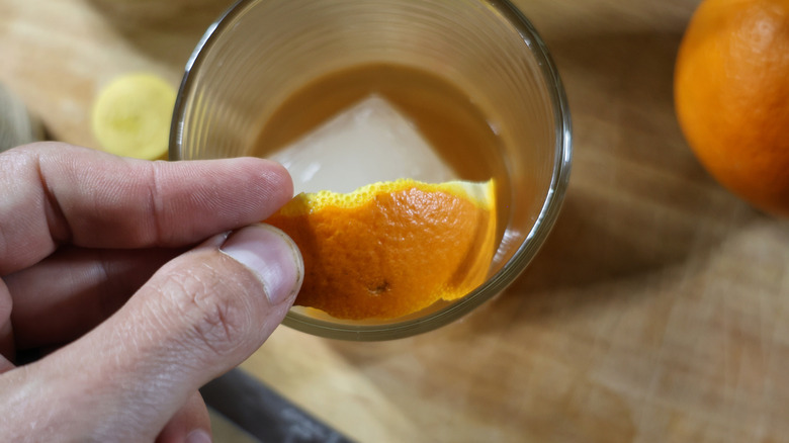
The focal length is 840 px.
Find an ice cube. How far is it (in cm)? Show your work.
Position in the image: (361, 150)
Edge pixels: (270, 158), (428, 146)
Size in the image = √((428 − 270)² + (158 − 146)²) = 158 px
Actual size ≈ 4.4 cm
Depth = focal length × actual size ÷ size in the image = 840 × 4.4 ÷ 158 = 23.4 cm
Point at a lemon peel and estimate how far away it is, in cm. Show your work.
Position in the image: (135, 115)
Edge pixels: (116, 154), (153, 75)
Size in the image = √((153 − 116)² + (154 − 75)²) = 87 px
Actual size ≈ 2.6 cm
Depth = focal length × actual size ÷ size in the image = 840 × 2.6 ÷ 87 = 25.1 cm
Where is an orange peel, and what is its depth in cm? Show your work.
Position in the image: (390, 246)
Edge pixels: (303, 256), (494, 232)
Size in the image = √((494 − 303)² + (256 − 232)²) = 193 px
Actual size ≈ 4.4 cm
Depth = focal length × actual size ÷ size in the image = 840 × 4.4 ÷ 193 = 19.2 cm
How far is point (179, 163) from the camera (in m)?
0.20
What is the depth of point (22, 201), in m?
0.19
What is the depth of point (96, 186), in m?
0.20
